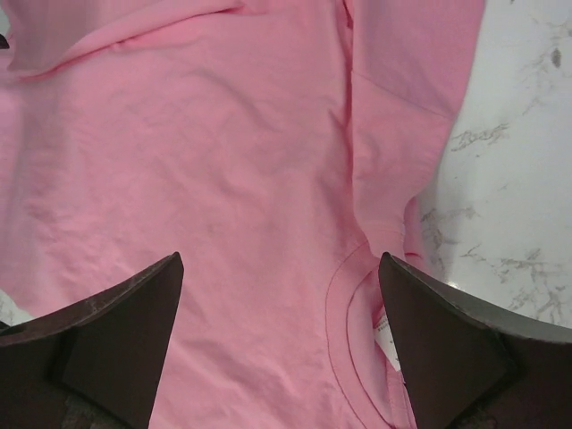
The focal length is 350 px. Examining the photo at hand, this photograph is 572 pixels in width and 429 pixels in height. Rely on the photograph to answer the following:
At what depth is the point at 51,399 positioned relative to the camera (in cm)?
6.7

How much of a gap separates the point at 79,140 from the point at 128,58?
10.7 centimetres

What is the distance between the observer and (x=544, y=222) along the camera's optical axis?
23.3 centimetres

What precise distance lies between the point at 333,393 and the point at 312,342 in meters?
0.041

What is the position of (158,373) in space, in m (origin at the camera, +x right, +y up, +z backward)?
(-0.044, -0.055, -0.121)

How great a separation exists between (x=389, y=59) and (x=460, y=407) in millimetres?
264

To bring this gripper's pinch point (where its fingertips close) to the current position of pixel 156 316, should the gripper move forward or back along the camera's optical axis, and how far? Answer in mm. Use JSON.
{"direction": "back", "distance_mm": 30}

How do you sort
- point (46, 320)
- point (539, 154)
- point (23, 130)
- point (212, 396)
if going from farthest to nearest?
point (23, 130), point (212, 396), point (539, 154), point (46, 320)

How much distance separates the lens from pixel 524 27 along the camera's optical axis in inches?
9.75

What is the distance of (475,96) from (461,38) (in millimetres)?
46

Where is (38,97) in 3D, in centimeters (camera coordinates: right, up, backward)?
(-30.1, 14.4, -42.3)

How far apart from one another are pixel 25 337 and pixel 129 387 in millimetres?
40

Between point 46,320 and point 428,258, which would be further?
point 428,258

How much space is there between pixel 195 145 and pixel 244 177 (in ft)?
0.210

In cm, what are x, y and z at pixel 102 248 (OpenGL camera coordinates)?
(-19.2, -3.5, -36.7)

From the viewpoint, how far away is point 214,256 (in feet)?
1.042

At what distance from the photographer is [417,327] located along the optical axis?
0.355 ft

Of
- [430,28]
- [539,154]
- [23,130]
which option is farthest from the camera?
[23,130]

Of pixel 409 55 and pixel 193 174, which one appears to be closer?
pixel 409 55

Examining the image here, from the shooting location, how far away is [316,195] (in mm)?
276

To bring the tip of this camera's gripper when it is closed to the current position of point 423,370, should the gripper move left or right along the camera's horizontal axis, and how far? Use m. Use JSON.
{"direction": "right", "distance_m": 0.044}

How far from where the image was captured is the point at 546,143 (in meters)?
0.237

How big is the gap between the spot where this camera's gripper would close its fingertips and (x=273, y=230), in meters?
0.151

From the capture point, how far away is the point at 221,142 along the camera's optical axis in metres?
0.326

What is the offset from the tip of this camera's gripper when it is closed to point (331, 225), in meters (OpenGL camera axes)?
(0.037, 0.013, -0.115)

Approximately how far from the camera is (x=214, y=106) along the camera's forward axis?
332 millimetres

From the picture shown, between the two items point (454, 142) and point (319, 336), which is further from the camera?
point (319, 336)
